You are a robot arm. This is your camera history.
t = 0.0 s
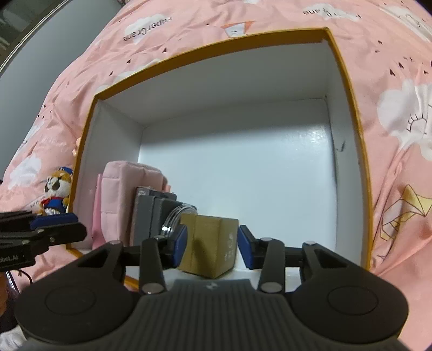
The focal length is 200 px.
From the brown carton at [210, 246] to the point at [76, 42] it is 76 inches.
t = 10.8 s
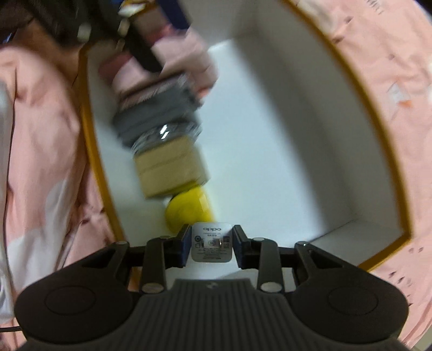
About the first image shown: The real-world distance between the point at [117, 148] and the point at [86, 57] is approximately 24 inches.
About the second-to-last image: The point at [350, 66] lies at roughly 8 inches from the camera.
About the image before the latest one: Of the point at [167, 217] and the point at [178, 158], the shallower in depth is the point at [167, 217].
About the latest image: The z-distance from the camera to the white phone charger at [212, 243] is 5 inches.
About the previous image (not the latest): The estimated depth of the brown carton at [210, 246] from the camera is 7 inches.
